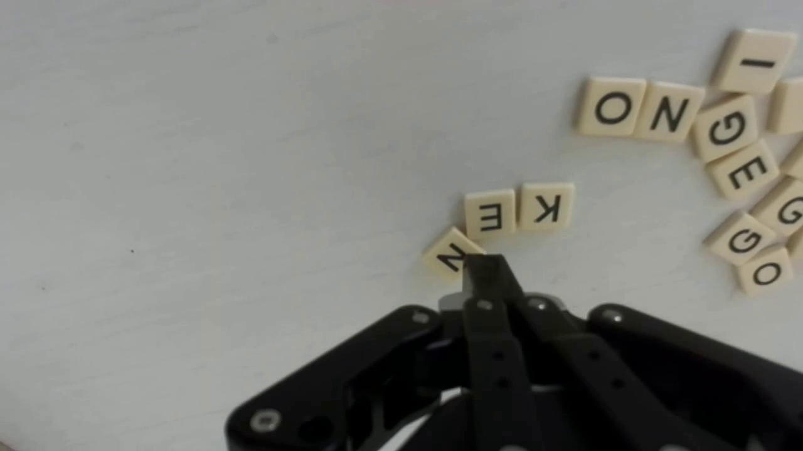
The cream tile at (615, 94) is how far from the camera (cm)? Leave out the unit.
15.0
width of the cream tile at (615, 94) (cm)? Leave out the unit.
1.9
